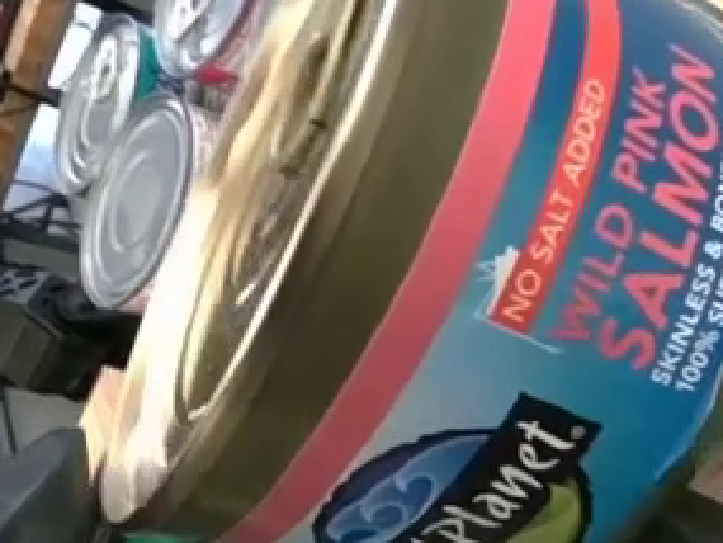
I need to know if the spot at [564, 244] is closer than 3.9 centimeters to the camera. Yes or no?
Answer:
no
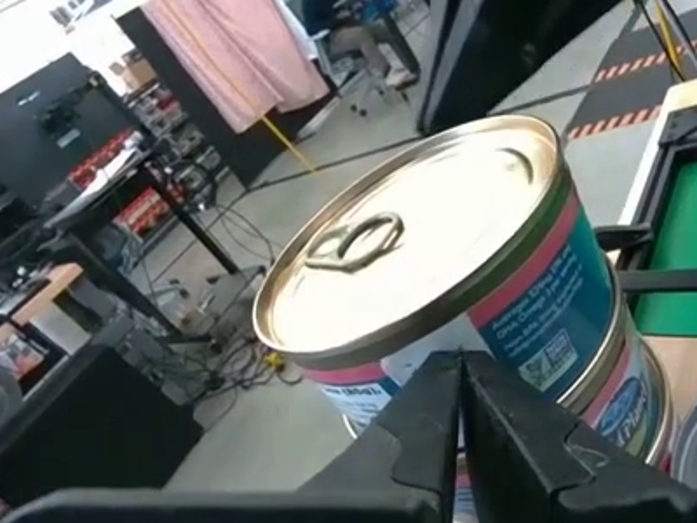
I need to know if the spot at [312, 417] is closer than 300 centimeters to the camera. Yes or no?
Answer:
yes
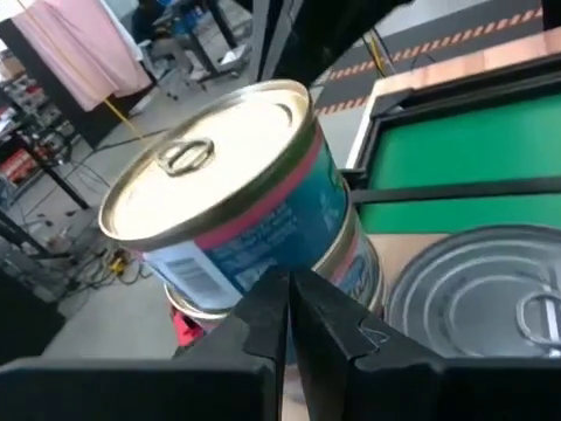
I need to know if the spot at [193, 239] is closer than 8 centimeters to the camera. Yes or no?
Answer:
no
